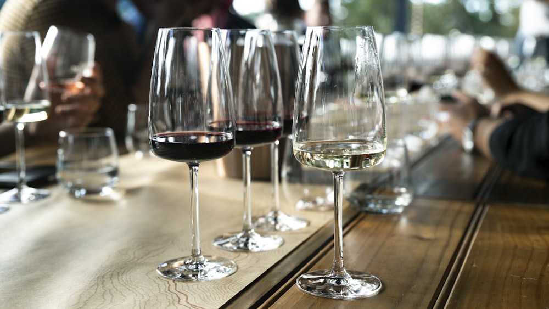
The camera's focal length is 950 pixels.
Along the viewing direction, how far away is the wine glass stem @ (x=338, y=226)?
A) 80.1 centimeters
B) 170.4 centimeters
C) 116.8 centimeters
D) 54.9 centimeters
A
How far does the camera sit from the clear wine glass @ (x=339, y=133)?
A) 168.9 centimeters
B) 352.8 centimeters
C) 737.2 centimeters
D) 80.8 centimeters
D
The water glass @ (x=382, y=183): more than 200 centimeters from the lens or not?
A) Yes
B) No
B
The point at (x=337, y=146) is less than 60 centimeters from camera, true?
A) Yes
B) No
B
At what distance from the camera does the point at (x=367, y=77) appear?
A) 40.1 centimeters
B) 20.3 centimeters
C) 79.0 centimeters
C
How far is the wine glass stem @ (x=338, y=226) located from the clear wine glass @ (x=339, y=133)?
A) 7.9 centimeters
B) 5.6 centimeters
C) 4.0 centimeters
A
Is the point at (x=179, y=114) less than 200 centimeters away from where the picture was taken?
A) Yes
B) No
A
